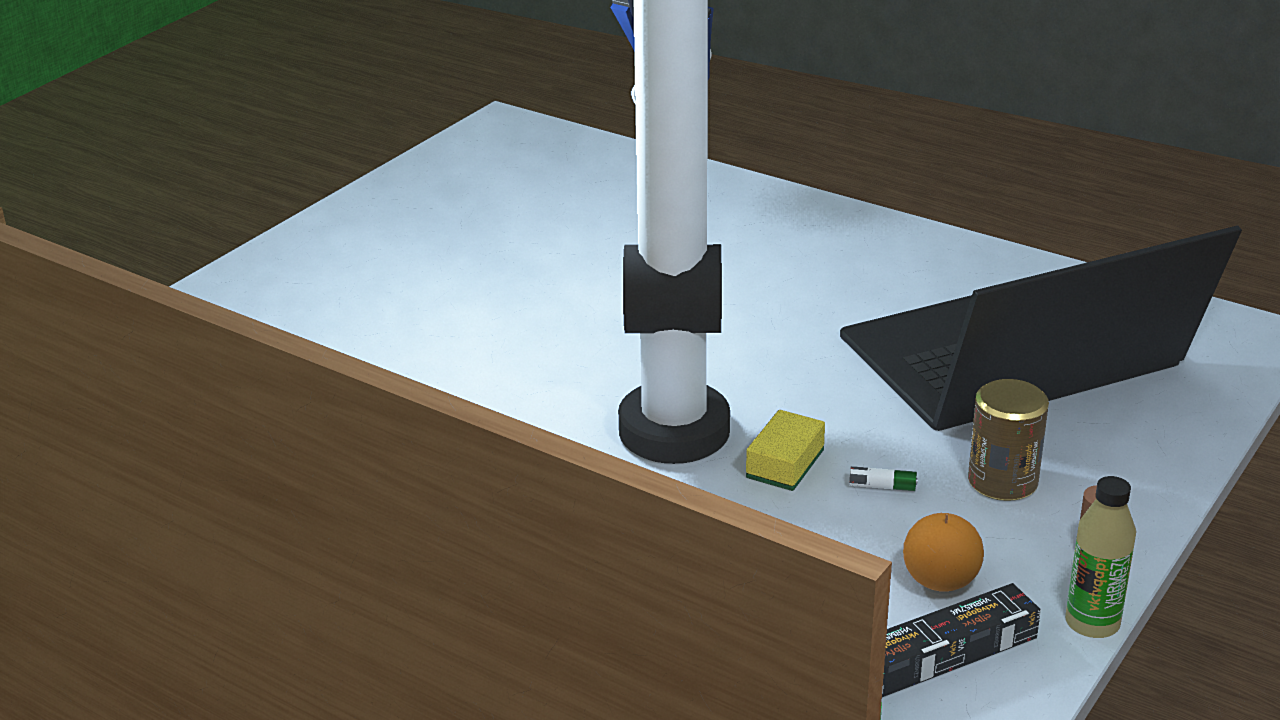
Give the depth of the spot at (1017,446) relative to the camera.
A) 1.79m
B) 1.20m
A) 1.79m

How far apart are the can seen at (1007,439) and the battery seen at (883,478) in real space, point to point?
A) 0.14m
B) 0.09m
A) 0.14m

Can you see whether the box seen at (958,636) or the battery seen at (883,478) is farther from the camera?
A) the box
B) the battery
B) the battery

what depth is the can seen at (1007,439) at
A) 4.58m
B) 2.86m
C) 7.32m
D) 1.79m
D) 1.79m

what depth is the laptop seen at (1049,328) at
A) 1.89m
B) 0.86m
A) 1.89m

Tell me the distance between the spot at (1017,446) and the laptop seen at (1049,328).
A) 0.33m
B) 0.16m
B) 0.16m

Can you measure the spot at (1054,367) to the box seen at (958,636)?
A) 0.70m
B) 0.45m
B) 0.45m

